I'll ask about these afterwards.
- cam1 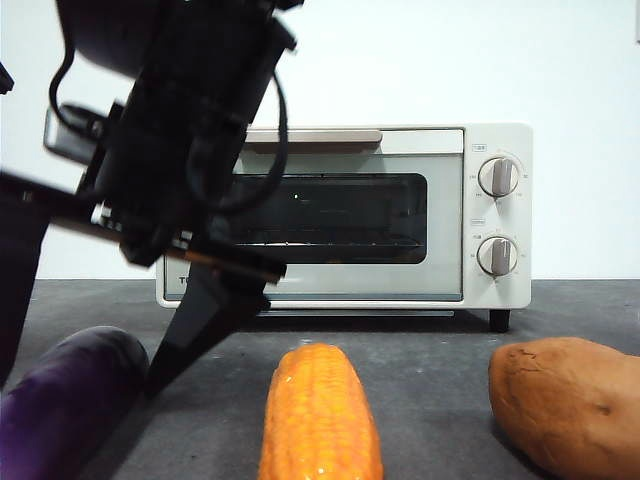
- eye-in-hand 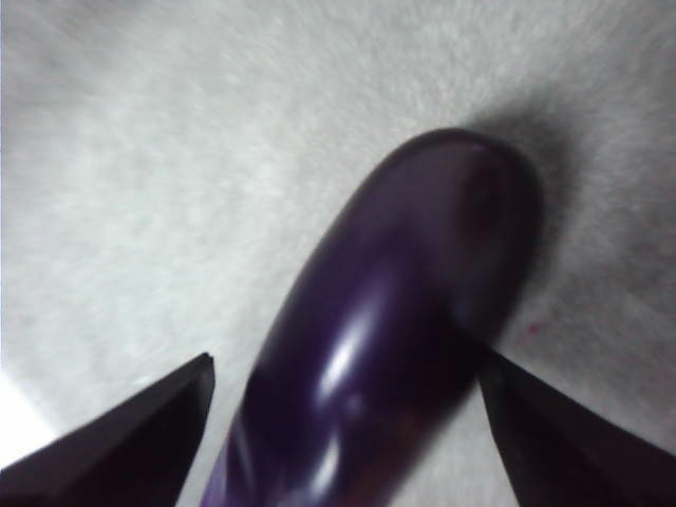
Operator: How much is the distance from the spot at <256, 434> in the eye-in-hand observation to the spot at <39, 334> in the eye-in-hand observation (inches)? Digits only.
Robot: 4.7
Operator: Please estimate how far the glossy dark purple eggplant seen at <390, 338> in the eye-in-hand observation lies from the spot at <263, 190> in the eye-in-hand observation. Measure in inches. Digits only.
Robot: 2.8
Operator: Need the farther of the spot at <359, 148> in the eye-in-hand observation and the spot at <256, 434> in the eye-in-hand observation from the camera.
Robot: spot at <359, 148> in the eye-in-hand observation
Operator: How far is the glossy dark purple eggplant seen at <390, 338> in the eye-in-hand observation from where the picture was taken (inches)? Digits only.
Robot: 3.8
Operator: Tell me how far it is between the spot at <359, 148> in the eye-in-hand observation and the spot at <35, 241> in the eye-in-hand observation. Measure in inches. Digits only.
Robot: 5.0
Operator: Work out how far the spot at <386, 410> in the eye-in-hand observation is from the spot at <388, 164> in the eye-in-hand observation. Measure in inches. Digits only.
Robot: 2.1
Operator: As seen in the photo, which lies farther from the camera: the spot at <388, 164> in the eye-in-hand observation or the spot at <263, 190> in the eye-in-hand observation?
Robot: spot at <263, 190> in the eye-in-hand observation
